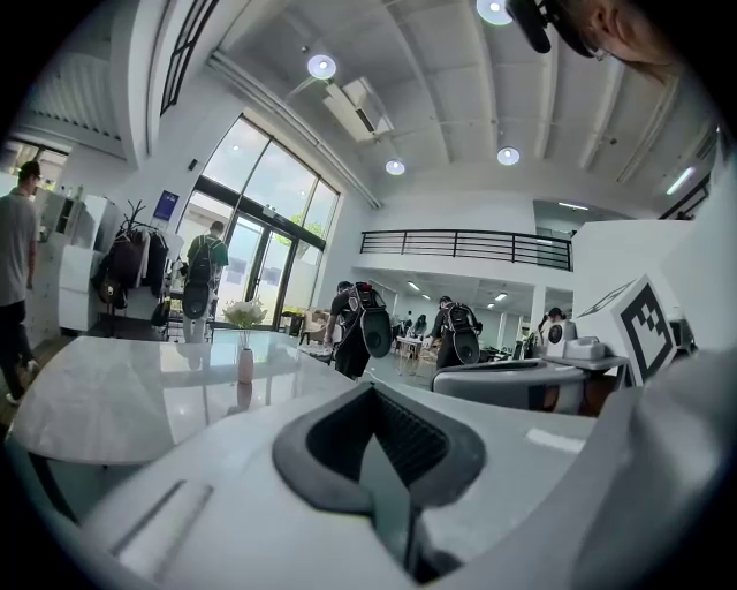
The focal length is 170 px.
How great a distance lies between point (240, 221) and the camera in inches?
113.27

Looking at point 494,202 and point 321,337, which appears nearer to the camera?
point 321,337

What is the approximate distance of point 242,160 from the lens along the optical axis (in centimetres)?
251.1

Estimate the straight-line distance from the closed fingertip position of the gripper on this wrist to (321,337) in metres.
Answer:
2.193

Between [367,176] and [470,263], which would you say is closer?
[470,263]

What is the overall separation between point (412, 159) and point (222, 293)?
240.08 inches

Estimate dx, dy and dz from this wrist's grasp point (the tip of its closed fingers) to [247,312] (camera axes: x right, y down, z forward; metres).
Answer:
(-0.426, 0.003, 0.408)

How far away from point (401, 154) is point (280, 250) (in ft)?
14.616

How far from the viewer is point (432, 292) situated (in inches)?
254.49

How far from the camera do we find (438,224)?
441.8cm

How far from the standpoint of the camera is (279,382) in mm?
615

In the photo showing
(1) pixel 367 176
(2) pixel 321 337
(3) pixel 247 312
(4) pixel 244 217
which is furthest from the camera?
(1) pixel 367 176

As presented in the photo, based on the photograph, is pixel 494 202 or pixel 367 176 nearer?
pixel 494 202

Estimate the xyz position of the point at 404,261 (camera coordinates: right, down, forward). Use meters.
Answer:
(0.955, -0.975, 4.688)

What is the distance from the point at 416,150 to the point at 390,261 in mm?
3413

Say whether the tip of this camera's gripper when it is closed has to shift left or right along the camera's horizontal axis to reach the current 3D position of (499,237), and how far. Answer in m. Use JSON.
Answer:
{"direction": "right", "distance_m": 3.181}

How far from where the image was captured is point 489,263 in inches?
143.96

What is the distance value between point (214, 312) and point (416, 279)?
5.656m

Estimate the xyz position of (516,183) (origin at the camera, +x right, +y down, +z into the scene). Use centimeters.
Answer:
(397.5, -306.4, 338.9)

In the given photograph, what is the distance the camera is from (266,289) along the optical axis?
3559mm

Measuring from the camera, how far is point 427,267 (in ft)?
14.309

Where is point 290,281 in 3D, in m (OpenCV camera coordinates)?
(-1.942, -0.357, 4.030)

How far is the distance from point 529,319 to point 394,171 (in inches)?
277.36

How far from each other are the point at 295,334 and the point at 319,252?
2.281 metres

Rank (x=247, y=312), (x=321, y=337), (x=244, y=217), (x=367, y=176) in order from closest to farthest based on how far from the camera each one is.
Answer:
(x=247, y=312)
(x=321, y=337)
(x=244, y=217)
(x=367, y=176)

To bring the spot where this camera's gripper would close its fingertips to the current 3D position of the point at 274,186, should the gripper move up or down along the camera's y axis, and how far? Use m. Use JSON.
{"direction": "up", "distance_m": 2.550}

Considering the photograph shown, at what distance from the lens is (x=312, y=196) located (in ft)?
13.524
